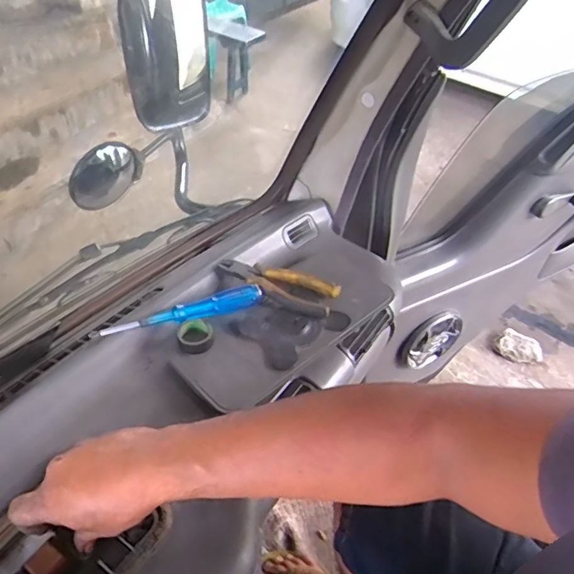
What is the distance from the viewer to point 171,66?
3.753ft

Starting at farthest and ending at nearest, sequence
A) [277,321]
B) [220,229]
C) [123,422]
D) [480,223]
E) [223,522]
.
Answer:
1. [480,223]
2. [220,229]
3. [277,321]
4. [123,422]
5. [223,522]

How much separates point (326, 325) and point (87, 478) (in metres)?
0.304

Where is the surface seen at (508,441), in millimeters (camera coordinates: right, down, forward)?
(146, 102, 333)

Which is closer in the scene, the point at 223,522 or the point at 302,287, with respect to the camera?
the point at 223,522

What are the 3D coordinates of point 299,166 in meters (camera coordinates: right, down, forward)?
(0.019, -0.188, 0.785)

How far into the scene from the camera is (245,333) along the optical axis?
0.590 m

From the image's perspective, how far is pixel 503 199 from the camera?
960 mm

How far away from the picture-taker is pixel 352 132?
0.690 meters

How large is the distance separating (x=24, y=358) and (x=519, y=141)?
1023 mm

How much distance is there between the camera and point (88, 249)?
2.188 feet

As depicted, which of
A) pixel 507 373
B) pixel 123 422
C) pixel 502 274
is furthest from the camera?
pixel 507 373

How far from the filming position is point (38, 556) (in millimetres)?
455

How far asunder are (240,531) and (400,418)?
19.6 centimetres

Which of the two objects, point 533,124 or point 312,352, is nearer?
point 312,352

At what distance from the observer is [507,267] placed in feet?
3.766

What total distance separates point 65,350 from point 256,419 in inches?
11.47

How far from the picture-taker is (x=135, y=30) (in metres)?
1.036

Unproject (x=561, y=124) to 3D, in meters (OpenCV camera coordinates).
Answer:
(0.523, -0.308, 0.958)

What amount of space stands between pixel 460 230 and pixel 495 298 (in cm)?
29.3

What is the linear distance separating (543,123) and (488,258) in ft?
0.943

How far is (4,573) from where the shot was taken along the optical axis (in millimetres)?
443
